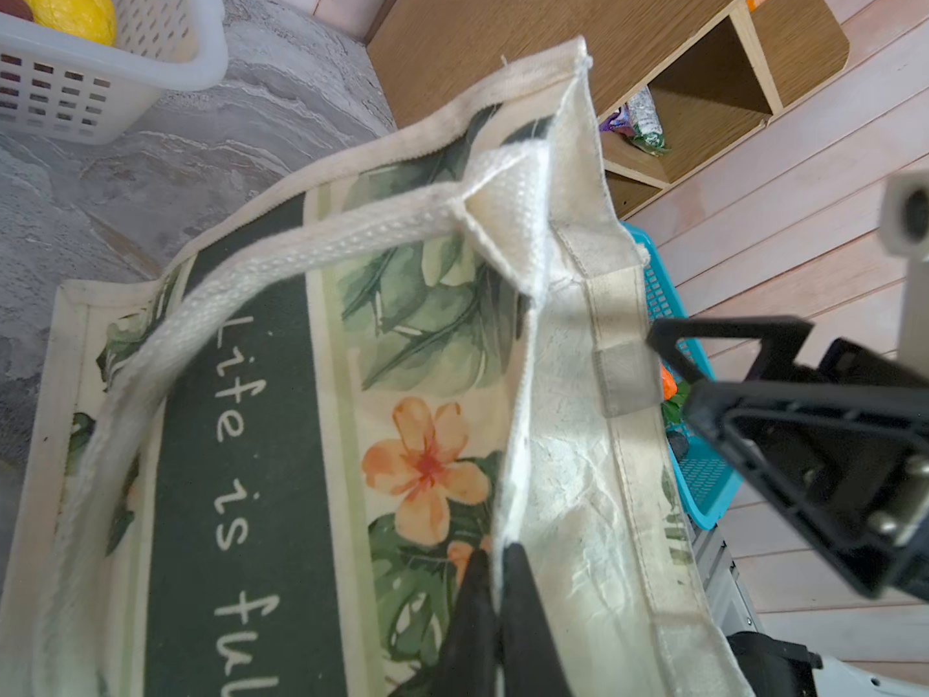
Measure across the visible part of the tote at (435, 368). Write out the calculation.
Physical span ≈ 32.2 cm
Edges: (44, 368), (658, 368)
Apparent span = 658 - 44 = 614 px
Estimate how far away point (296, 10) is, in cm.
47.1
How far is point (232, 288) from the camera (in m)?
0.124
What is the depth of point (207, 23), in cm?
24.9
